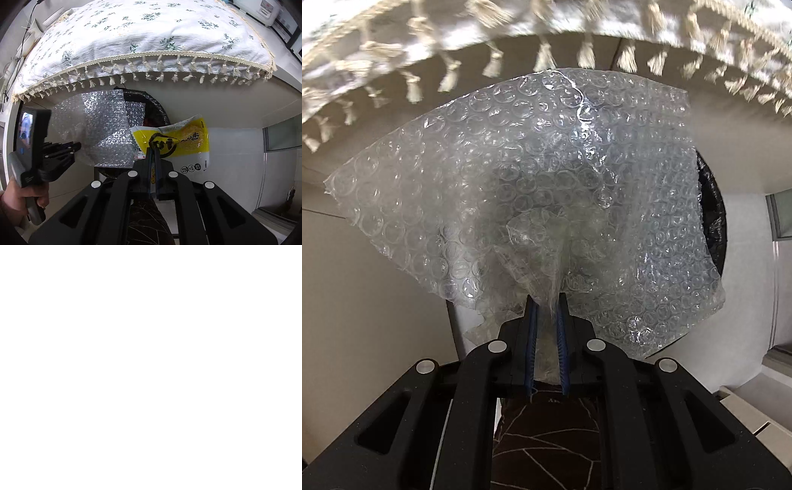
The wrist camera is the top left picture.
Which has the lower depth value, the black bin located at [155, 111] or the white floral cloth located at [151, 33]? The white floral cloth
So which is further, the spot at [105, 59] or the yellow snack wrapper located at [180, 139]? The spot at [105, 59]
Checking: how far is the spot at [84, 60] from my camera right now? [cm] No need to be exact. About 18 centimetres
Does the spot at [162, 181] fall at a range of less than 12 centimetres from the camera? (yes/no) Yes
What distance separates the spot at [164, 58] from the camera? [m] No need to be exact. About 0.18 metres
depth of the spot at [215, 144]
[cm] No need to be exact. About 89 centimetres
